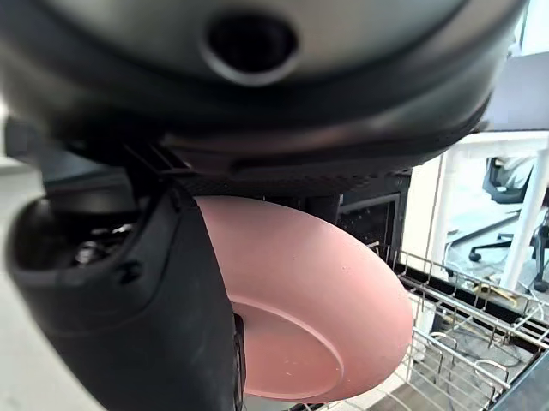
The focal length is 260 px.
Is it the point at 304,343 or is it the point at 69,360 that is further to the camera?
the point at 304,343

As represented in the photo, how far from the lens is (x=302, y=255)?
0.11 m

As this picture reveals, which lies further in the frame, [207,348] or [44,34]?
[207,348]

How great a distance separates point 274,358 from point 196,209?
0.13 metres

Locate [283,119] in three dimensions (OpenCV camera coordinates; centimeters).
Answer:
(0.2, -1.9, 5.1)

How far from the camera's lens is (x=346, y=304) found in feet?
0.38

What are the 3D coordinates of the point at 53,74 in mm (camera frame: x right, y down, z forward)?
(-37, -24, 43)

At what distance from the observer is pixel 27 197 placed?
25.2cm

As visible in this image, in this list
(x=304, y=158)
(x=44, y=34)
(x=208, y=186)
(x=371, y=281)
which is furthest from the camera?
(x=371, y=281)

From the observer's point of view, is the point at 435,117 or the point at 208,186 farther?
the point at 208,186

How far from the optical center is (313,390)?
6.47 inches

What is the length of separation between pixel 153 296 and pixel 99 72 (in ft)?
0.15

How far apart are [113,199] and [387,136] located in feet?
0.20

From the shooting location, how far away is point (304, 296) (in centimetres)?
11.0

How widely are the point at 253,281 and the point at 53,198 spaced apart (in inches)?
2.87

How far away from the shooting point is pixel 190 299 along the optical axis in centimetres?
6.7

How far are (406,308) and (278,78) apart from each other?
137 mm

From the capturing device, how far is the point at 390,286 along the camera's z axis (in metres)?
0.13

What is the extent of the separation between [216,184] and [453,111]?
6.9 centimetres

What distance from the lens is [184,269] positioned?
6.5 cm

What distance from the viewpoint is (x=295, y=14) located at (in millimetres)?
40

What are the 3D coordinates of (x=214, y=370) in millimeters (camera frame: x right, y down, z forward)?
(-18, 47, 79)

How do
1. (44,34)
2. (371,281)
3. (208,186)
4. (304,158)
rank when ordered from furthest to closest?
(371,281) > (208,186) > (304,158) > (44,34)
